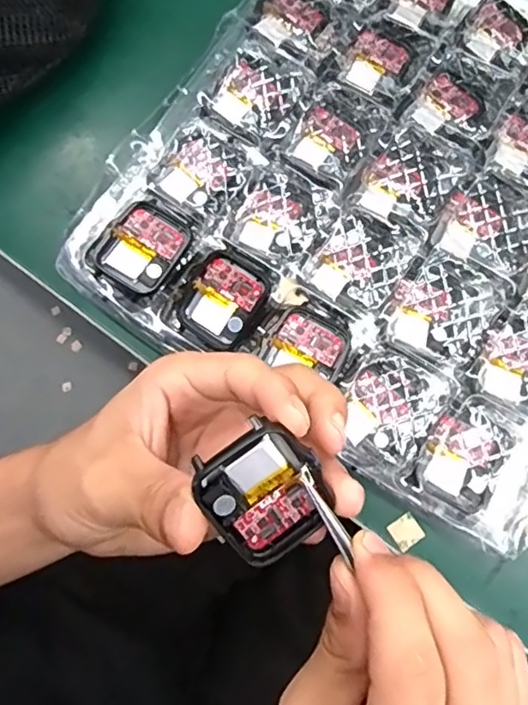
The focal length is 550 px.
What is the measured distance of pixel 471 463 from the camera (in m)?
0.262

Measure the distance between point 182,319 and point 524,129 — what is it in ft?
0.682

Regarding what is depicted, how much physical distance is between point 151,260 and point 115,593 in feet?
0.866

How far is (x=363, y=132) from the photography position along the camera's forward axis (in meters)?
0.282

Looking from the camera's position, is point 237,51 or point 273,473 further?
point 237,51

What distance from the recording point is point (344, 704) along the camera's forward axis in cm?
19.5

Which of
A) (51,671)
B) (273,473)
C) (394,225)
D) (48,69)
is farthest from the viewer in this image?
(51,671)

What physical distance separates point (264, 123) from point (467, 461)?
0.669ft

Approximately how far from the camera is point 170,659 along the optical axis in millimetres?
431

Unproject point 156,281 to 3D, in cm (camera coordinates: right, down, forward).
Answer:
(-5.3, -3.7, 28.0)

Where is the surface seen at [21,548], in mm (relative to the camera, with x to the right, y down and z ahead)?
(-110, 87, 282)

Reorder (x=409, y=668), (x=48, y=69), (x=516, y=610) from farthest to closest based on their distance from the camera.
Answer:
(x=48, y=69)
(x=516, y=610)
(x=409, y=668)

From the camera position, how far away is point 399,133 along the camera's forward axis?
276 millimetres

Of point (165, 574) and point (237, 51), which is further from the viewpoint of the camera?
point (165, 574)

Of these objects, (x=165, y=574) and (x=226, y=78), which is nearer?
(x=226, y=78)

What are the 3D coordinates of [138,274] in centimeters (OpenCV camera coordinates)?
(-6.2, -4.1, 28.2)

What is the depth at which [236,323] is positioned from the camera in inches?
10.82

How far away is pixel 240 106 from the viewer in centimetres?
30.0

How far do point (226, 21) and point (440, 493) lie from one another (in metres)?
0.278

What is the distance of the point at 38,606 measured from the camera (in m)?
0.411

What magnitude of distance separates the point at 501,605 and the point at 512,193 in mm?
217

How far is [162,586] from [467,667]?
306mm

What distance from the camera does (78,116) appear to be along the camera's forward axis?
362 mm
